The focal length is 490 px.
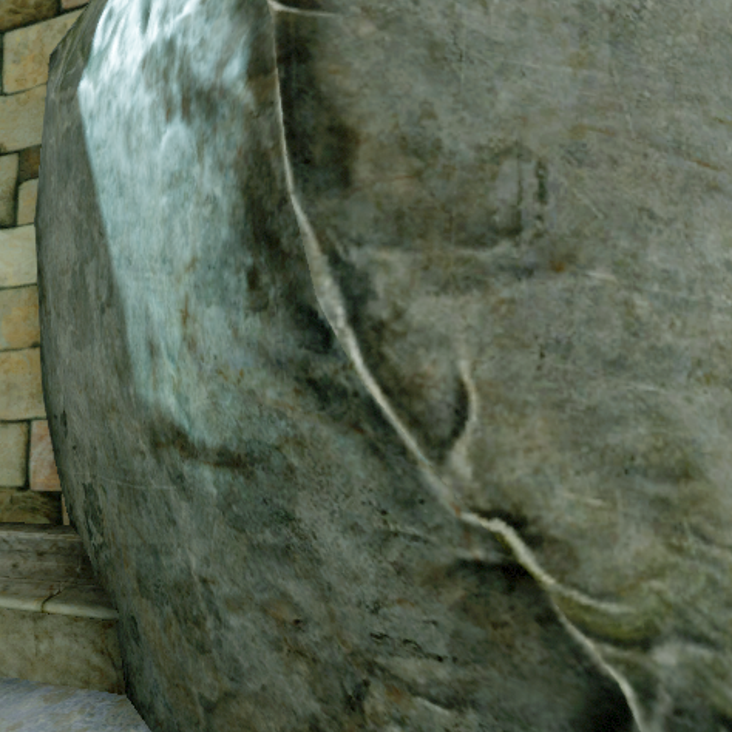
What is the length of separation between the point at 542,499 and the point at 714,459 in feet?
1.06

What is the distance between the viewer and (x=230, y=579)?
3.85 feet

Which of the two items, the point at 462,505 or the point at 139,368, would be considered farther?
the point at 139,368

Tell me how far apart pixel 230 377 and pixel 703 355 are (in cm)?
89

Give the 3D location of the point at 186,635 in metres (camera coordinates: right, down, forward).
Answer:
(-0.50, 0.75, 1.32)

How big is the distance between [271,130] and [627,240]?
0.67 metres

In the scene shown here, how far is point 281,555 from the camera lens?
3.46 feet

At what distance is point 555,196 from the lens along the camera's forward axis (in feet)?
3.01

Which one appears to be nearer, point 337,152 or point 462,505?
point 462,505

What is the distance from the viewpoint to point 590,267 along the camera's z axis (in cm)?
90

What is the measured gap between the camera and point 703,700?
0.75m

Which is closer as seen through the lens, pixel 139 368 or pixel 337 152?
pixel 337 152

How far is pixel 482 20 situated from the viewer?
3.12 feet

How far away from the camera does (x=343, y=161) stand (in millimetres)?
872

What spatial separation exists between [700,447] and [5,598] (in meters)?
2.27

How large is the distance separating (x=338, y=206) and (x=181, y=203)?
1.40 feet

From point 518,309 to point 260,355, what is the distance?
480mm

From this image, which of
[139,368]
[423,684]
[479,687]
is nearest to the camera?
[479,687]

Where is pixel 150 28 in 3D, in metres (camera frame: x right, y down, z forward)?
(-0.50, -0.78, 1.16)

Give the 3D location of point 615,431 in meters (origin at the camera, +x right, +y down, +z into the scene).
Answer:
(0.42, 0.11, 0.85)

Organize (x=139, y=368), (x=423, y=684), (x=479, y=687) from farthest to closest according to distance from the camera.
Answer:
(x=139, y=368) → (x=423, y=684) → (x=479, y=687)

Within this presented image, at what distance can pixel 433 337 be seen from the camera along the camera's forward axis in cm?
84

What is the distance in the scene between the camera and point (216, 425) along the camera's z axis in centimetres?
108
